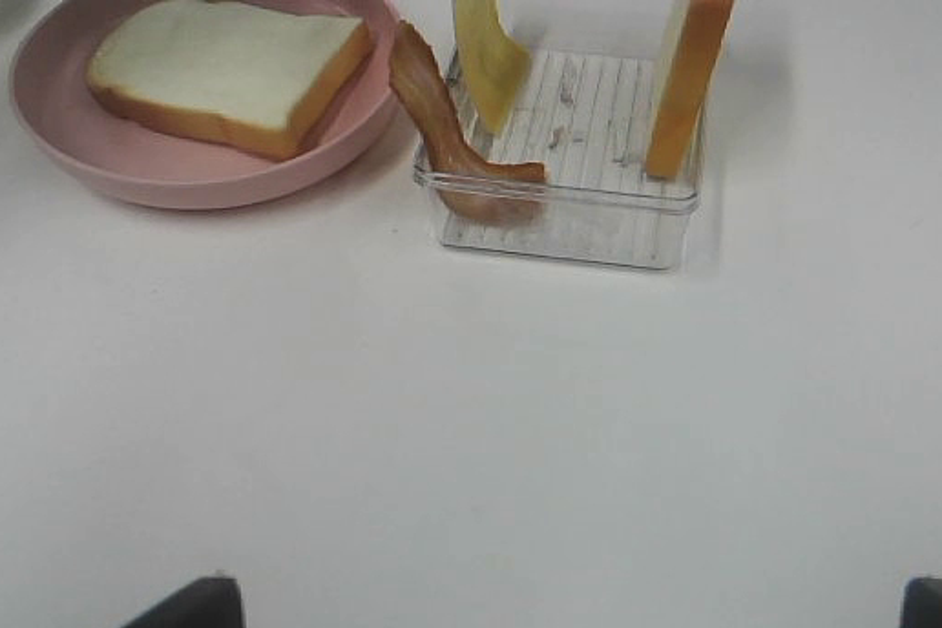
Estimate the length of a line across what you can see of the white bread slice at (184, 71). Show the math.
Physical size ≈ 12.7 cm
Opposite edges: (92, 59), (336, 91)
Size in pixels = sqrt((336 - 92)^2 + (91 - 59)^2) = 246 px
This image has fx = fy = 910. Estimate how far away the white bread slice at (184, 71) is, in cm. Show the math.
Distance = focal length * physical size / size in pixels = 910 * 12.7 / 246 = 47.0 cm
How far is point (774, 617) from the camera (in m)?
0.340
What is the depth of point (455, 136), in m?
0.424
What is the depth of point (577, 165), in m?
0.485
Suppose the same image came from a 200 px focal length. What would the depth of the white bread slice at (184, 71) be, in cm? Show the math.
Distance = focal length * physical size / size in pixels = 200 * 12.7 / 246 = 10.3 cm
